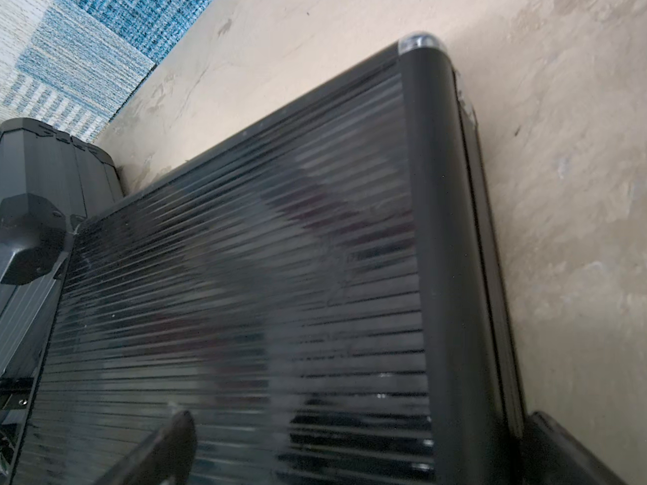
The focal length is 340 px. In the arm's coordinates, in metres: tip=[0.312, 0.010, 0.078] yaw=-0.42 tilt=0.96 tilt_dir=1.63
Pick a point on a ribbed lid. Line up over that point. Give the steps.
Ribbed lid: at (251, 311)
Spot straight below the gripper: (384, 432)
Error right in the image ~ -0.068 m
Error up in the image ~ 0.041 m
Image right, in the arm's axes = (cos(yaw), sin(yaw)) = (cos(-0.42), sin(-0.42)) = (0.913, -0.408)
Image up, in the arm's axes = (-sin(yaw), cos(yaw)) = (0.408, 0.913)
Move = error right * image right + error up * image up = -0.068 * (0.913, -0.408) + 0.041 * (0.408, 0.913) = (-0.045, 0.065) m
Goal = tip + move = (0.312, 0.010) + (-0.045, 0.065) = (0.267, 0.075) m
Distance to move = sqrt((-0.045)**2 + 0.065**2) = 0.079 m
Already lined up (within 0.02 m)? 0.079 >= 0.02, so no
